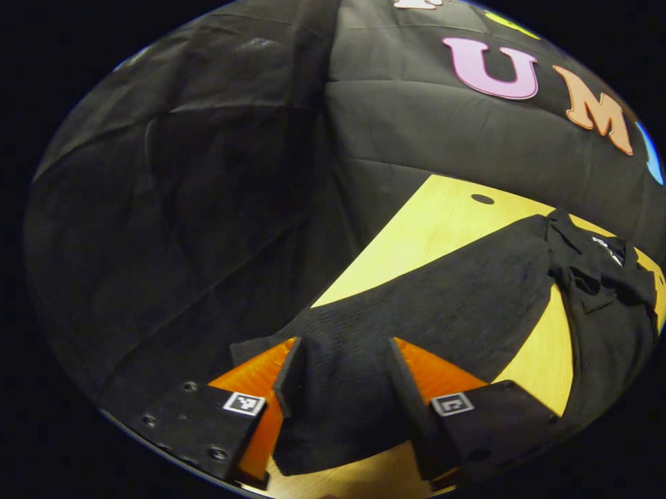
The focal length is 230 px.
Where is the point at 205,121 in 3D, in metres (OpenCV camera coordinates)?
(-0.222, -0.245, 0.264)

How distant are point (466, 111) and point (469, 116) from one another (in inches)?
0.65

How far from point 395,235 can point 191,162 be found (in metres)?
0.343

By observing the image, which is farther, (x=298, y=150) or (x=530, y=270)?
(x=298, y=150)

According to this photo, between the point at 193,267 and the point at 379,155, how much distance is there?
2.078 feet

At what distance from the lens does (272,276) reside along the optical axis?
56.5 centimetres

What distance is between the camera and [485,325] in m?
0.142

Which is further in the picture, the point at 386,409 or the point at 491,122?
the point at 491,122

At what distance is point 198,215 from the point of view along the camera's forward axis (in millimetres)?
325

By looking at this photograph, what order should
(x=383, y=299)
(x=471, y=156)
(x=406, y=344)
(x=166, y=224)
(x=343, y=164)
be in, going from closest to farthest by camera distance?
(x=406, y=344)
(x=383, y=299)
(x=166, y=224)
(x=471, y=156)
(x=343, y=164)

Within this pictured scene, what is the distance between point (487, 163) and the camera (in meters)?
0.488

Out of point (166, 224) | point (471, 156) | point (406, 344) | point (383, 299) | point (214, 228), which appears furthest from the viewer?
point (471, 156)

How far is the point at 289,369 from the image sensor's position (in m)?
0.097

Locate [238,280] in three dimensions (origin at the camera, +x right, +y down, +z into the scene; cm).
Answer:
(-21.1, 7.7, 45.2)

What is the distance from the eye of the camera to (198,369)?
345mm

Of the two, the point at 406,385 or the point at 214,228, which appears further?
the point at 214,228

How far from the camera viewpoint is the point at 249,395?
0.069m

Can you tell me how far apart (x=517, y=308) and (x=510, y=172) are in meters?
0.577

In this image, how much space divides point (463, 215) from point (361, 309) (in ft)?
0.882

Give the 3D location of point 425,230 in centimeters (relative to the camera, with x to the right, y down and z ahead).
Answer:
(12.6, -3.0, 28.0)

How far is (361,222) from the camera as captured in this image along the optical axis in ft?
2.838

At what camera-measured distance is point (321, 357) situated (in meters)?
0.134

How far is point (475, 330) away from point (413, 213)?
23.7 centimetres
